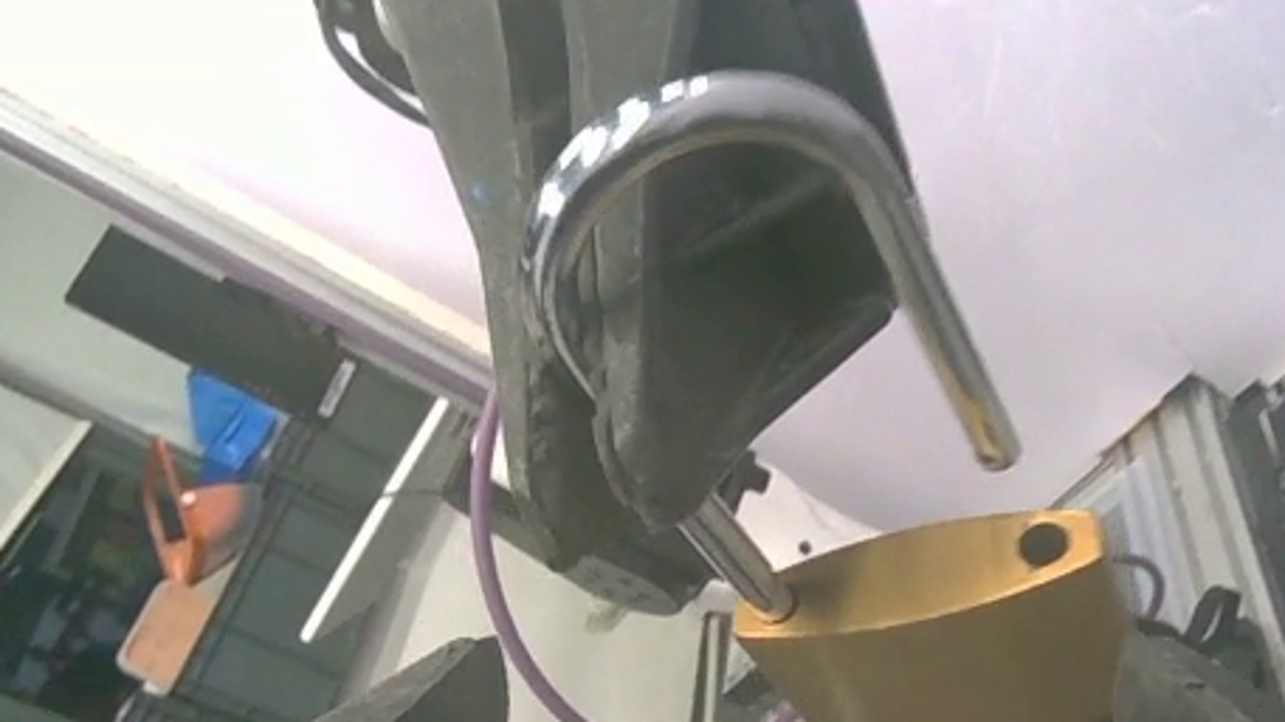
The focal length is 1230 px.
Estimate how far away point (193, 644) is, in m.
2.310
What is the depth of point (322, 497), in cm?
261.3
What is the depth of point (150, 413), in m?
2.927
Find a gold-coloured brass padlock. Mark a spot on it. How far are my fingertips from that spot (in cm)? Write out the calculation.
Where the fingertips would meet: pixel (763, 642), depth ≈ 14.9 cm
Gold-coloured brass padlock: pixel (945, 647), depth ≈ 17.1 cm
Forward = object depth - fingertip depth = 17.1 - 14.9 = 2.2 cm
Right of the fingertips ≈ 2.4 cm
Down from the fingertips ≈ 0.3 cm
Total distance = sqrt(forward^2 + right^2 + down^2) = sqrt(2.2^2 + 2.4^2 + 0.3^2) = 3.3 cm
